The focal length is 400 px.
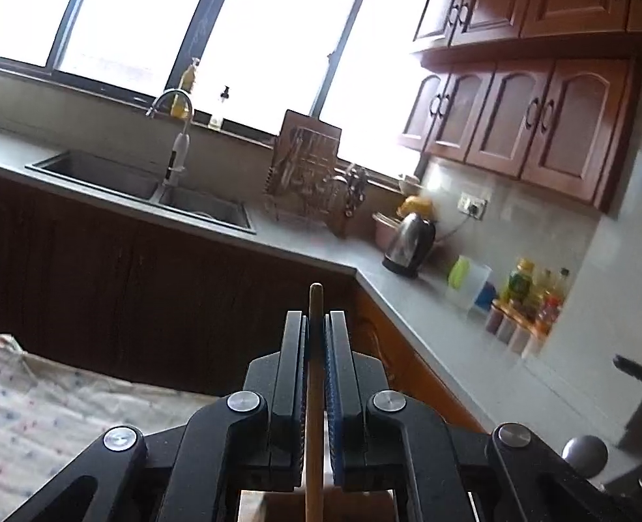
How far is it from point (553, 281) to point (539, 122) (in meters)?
0.57

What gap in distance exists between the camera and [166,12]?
1514 millimetres

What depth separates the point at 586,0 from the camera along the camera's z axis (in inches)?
31.40

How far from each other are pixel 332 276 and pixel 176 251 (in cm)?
49.5

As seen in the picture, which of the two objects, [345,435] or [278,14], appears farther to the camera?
[278,14]

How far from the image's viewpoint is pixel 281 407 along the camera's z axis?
0.08 m

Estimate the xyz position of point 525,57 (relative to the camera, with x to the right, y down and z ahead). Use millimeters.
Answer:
(750, -716, 1201)

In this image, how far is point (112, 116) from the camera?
4.822 feet

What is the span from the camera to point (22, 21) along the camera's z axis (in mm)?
1264

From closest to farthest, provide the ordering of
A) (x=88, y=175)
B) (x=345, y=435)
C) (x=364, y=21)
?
(x=345, y=435) → (x=88, y=175) → (x=364, y=21)

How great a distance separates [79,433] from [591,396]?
3.577 ft

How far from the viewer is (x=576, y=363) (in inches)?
36.15

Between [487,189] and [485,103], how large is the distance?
479 millimetres

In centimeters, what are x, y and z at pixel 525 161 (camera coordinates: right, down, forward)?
(66.3, -30.8, 116.5)

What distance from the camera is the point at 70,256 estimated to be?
1.05 m

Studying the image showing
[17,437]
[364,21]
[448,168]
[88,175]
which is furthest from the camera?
[448,168]

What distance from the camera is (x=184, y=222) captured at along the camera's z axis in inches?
44.17

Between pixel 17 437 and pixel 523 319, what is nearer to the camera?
pixel 17 437

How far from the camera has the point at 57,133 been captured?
1.41 meters

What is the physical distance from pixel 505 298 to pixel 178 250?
107.4 cm

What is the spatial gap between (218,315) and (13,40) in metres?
1.63

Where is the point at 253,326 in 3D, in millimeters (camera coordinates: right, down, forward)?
(-220, 217, 1309)

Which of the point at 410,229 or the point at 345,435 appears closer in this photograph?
the point at 345,435
